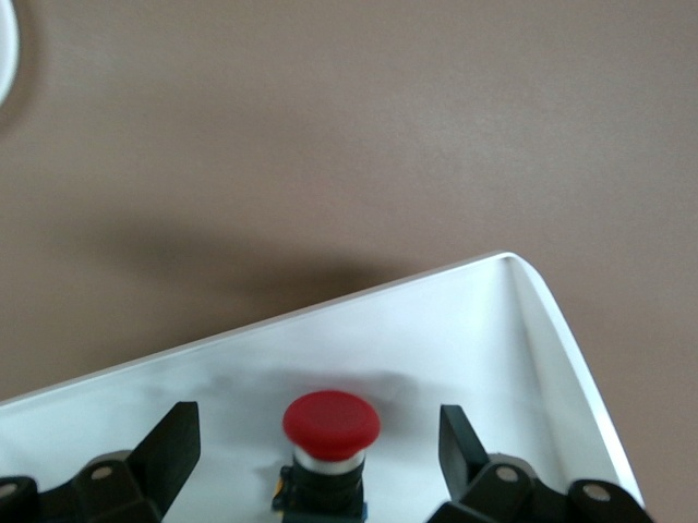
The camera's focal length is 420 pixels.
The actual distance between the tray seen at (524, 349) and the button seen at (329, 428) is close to 9 cm.
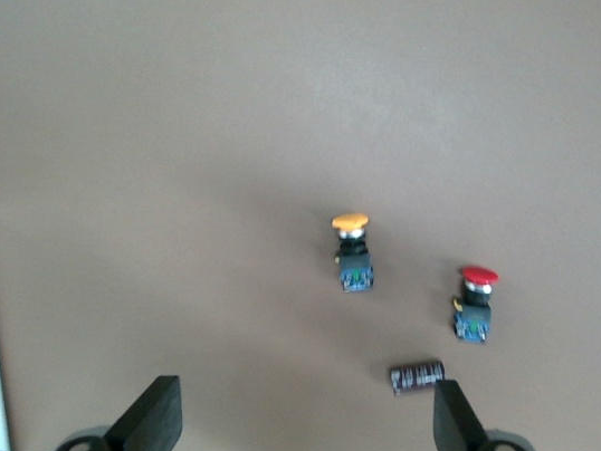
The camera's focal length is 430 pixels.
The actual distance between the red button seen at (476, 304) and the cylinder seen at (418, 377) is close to 11 cm.
